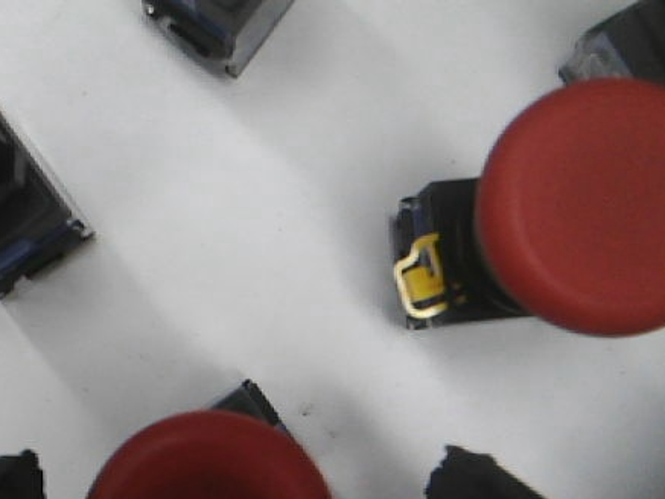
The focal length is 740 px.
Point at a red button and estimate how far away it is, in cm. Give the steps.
Position in the image: (600, 190)
Opposite edges: (600, 81), (600, 333)
Size in pixels = 333 - 81 = 252 px
Actual size ≈ 3.7 cm
Distance from the camera = focal length × actual size / size in pixels = 740 × 3.7 / 252 = 10.9 cm
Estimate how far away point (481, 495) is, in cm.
10.8
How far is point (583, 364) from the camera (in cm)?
18.3
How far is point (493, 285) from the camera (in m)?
0.135
